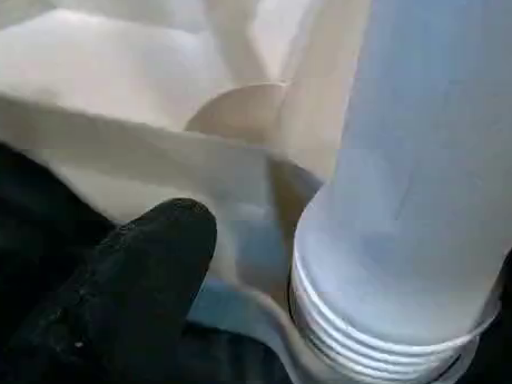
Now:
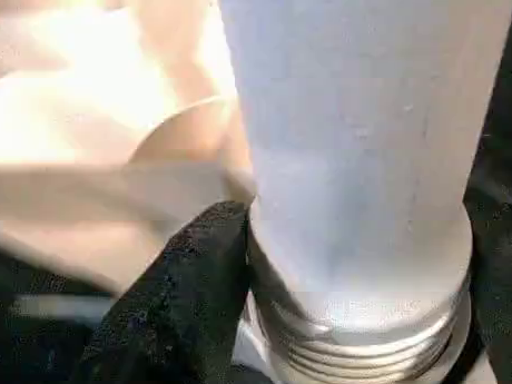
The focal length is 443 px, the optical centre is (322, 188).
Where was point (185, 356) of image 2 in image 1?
on the gripper
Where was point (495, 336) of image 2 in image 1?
on the gripper
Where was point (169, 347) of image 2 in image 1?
on the gripper
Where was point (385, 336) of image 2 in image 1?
moved
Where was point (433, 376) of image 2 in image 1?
on the gripper
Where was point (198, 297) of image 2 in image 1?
on the gripper
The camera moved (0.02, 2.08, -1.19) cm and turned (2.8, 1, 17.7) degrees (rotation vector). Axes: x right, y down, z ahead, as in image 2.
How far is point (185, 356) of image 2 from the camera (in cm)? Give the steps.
Match in image 1: it moves with the camera, so can't triangulate
Estimated depth ~ 6.6 cm
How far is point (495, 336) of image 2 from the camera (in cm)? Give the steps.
Match in image 1: it moves with the camera, so can't triangulate
Estimated depth ~ 8.2 cm
